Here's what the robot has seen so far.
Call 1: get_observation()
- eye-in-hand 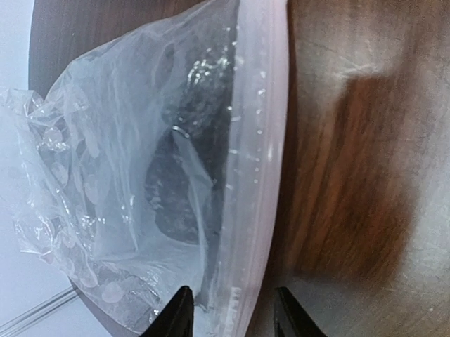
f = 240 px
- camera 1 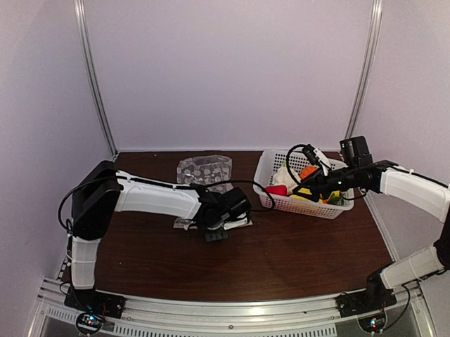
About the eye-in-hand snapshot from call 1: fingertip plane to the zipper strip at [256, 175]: 0.014 meters
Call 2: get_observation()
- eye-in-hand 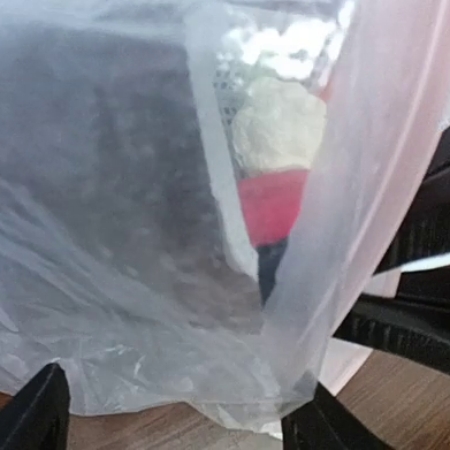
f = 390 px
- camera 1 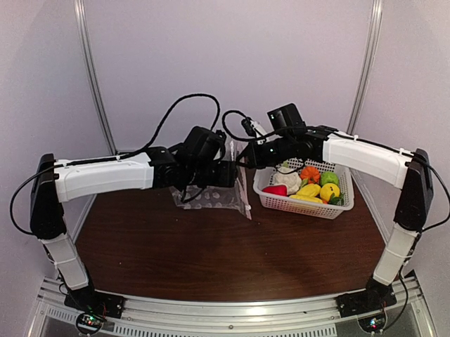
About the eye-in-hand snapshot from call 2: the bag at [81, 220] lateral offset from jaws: 0.080 meters left
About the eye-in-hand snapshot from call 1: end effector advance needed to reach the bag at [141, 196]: 0.043 meters
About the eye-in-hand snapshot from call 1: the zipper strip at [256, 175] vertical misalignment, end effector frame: 0.052 meters up
